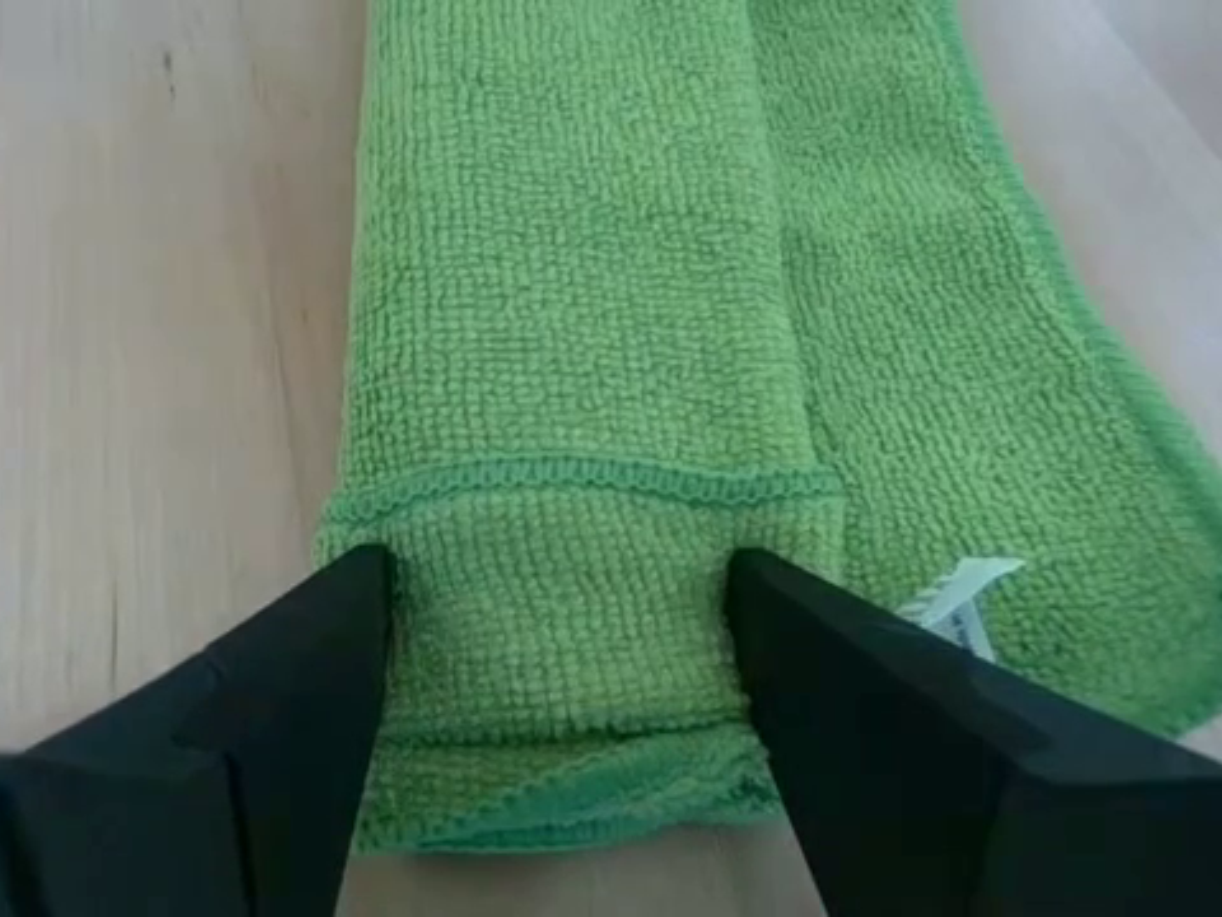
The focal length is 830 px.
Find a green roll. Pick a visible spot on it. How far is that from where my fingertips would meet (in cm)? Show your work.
Where the fingertips would meet: pixel (573, 599), depth ≈ 10.9 cm
Green roll: pixel (556, 574), depth ≈ 10.6 cm
Ahead = object depth - fingertip depth = 10.6 - 10.9 = -0.3 cm
Right of the fingertips ≈ -0.2 cm
Down from the fingertips ≈ -0.4 cm
Straight-line distance = sqrt(ahead^2 + right^2 + down^2) = sqrt((-0.3)^2 + (-0.2)^2 + (-0.4)^2) = 0.5 cm
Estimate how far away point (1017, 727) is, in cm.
6.2
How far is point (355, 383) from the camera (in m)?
0.117
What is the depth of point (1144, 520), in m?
0.115
